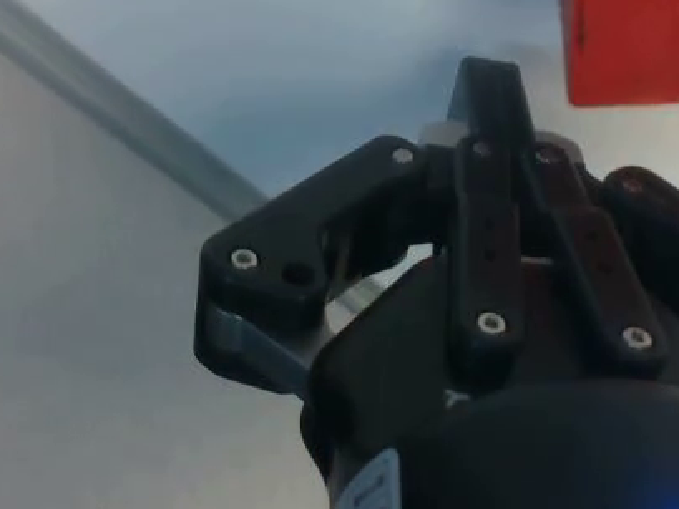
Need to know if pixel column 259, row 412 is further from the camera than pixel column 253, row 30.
Yep
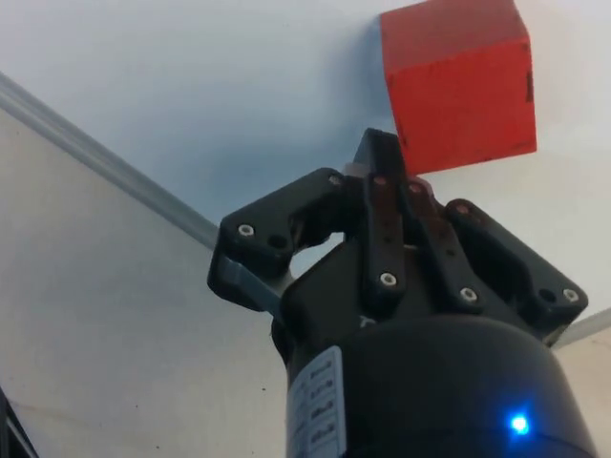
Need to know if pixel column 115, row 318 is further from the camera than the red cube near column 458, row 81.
Yep
